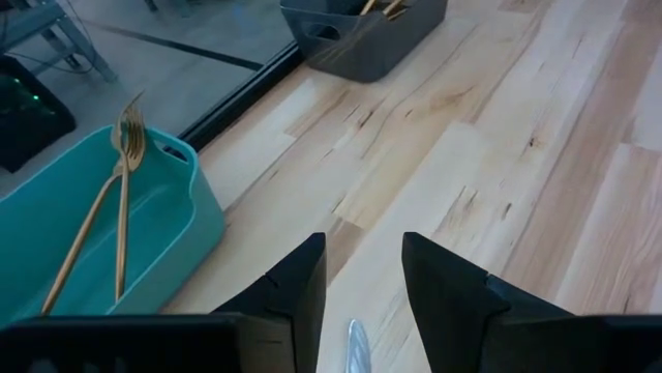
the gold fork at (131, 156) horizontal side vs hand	left
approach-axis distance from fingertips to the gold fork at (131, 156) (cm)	18.7
